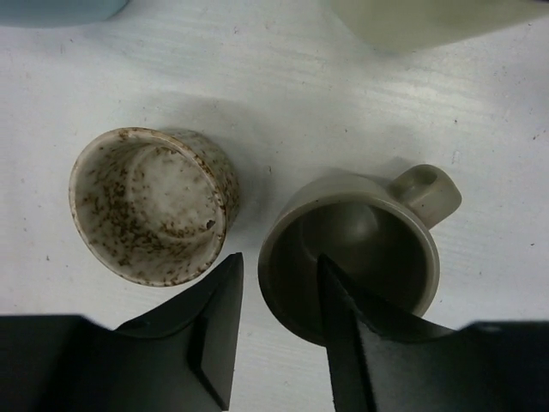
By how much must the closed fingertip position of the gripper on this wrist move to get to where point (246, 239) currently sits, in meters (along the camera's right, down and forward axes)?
(-0.018, -0.003, 0.036)

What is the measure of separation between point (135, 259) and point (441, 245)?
0.153m

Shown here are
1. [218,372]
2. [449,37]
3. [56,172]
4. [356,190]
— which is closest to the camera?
[218,372]

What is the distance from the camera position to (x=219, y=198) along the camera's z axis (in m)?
0.137

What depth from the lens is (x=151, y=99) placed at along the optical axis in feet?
0.553

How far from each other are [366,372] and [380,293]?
89 millimetres

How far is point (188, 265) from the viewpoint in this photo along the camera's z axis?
0.158 m

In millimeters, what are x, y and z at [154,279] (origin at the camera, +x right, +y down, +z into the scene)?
(-59, 31, 156)

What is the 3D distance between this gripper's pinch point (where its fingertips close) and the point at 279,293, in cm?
1.9

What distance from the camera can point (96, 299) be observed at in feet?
0.702

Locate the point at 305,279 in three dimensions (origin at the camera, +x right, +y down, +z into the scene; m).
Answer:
(0.012, 0.032, 0.161)

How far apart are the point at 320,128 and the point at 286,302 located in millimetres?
82

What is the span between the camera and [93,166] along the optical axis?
0.476ft

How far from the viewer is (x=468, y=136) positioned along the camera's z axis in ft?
0.505

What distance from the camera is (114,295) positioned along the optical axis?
0.692 ft

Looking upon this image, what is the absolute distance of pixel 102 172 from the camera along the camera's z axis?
0.153 meters

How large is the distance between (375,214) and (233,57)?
10.0 centimetres

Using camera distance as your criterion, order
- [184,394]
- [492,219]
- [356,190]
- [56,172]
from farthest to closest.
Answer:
[56,172] → [492,219] → [356,190] → [184,394]

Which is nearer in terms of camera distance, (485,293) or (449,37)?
(449,37)

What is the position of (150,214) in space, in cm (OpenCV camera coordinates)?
(-7.0, 0.2, 18.1)

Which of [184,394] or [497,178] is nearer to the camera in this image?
[184,394]

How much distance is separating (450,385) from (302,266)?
124 millimetres

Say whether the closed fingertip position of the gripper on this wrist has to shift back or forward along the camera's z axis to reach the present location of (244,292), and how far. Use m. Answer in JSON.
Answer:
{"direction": "forward", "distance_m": 0.047}

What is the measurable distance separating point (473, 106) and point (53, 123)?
0.693ft

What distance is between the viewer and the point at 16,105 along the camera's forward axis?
0.590ft

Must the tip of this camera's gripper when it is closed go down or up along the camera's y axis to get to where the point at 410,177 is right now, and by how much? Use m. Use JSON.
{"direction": "up", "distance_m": 0.032}

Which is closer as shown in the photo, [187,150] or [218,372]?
[218,372]
